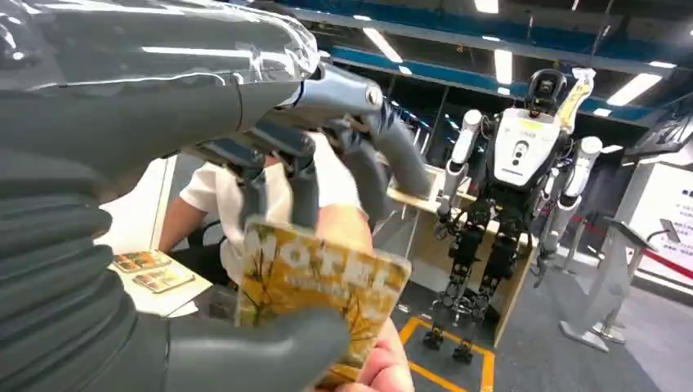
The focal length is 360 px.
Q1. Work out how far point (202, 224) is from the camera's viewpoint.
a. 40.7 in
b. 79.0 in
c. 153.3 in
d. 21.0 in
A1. a

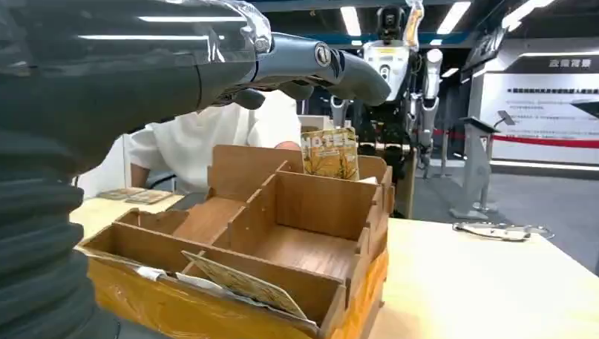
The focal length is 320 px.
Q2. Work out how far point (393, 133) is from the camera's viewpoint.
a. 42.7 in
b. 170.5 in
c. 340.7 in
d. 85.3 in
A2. d

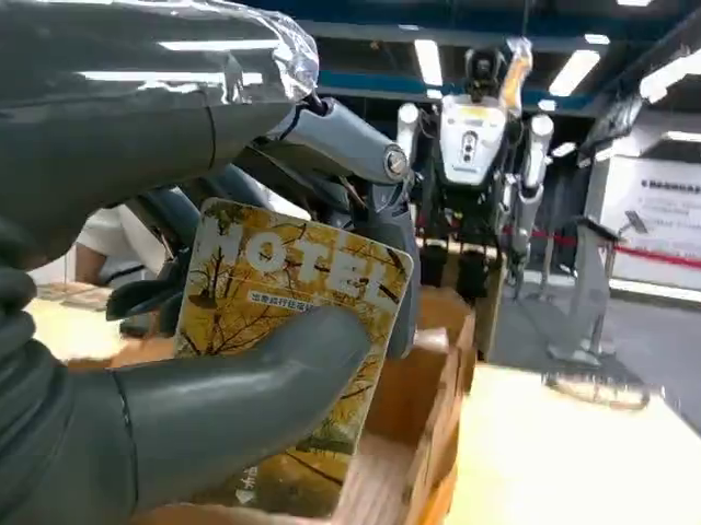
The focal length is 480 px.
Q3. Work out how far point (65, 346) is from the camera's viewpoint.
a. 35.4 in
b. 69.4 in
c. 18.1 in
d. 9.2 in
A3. c

